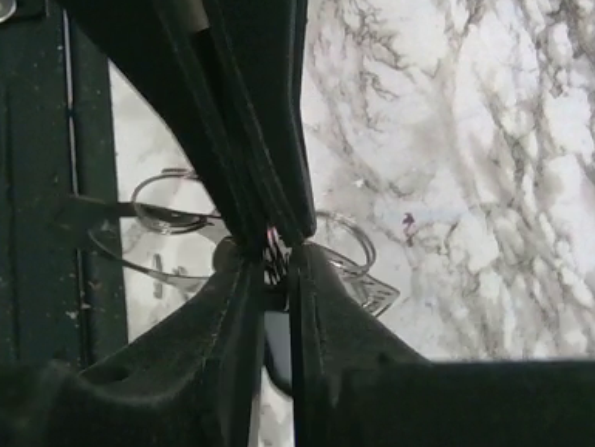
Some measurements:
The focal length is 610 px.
Between the spot at (116,254) and the spot at (285,20), the one closer to the camera is the spot at (285,20).
As the crow flies, the spot at (419,155) to the spot at (530,102) is 10.6 cm.
The distance from the camera to the spot at (419,155) is 46.4 cm.
The camera depth at the spot at (530,102) is 48.1 cm.
